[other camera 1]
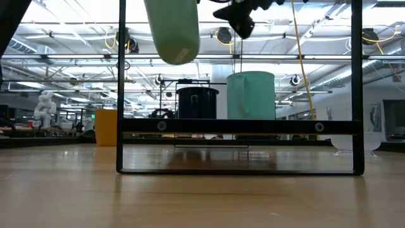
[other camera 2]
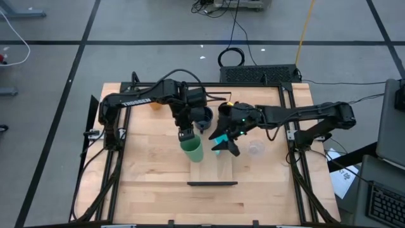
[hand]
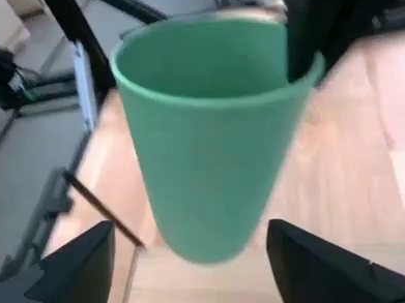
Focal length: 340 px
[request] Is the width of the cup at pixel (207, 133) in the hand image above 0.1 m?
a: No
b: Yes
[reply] a
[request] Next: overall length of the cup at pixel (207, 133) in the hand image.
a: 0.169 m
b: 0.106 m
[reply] b
